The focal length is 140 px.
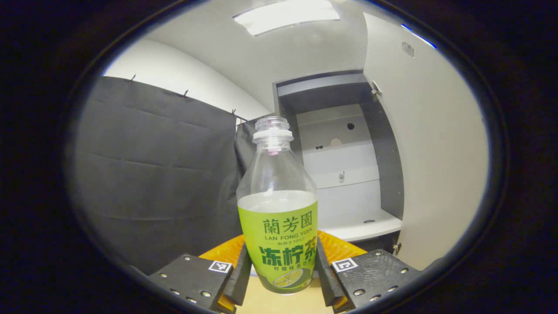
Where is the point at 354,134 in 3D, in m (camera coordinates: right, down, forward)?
(0.399, -0.148, 0.638)

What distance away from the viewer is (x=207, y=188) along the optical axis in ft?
3.144

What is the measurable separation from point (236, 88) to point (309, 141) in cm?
230.2

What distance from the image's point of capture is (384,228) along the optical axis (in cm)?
30.6

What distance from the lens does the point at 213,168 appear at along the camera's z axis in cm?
105.7

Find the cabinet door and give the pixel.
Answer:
[431,165]

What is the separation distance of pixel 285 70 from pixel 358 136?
7.167 feet

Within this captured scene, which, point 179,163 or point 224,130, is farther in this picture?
point 224,130

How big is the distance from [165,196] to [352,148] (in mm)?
1159

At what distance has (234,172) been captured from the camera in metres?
1.202

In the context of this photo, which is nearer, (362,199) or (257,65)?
(362,199)

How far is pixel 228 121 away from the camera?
1362 mm

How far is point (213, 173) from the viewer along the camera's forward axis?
1.041 m

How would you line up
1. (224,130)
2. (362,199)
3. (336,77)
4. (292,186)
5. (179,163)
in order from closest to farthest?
(292,186)
(336,77)
(362,199)
(179,163)
(224,130)

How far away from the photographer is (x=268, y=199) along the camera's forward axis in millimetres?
83

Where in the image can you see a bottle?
[278, 218]

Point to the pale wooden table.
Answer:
(279, 303)

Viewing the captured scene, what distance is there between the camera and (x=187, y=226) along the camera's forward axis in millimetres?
711

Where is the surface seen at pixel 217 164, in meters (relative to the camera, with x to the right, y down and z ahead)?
(-0.513, 0.053, 1.100)

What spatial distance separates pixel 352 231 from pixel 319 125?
600mm
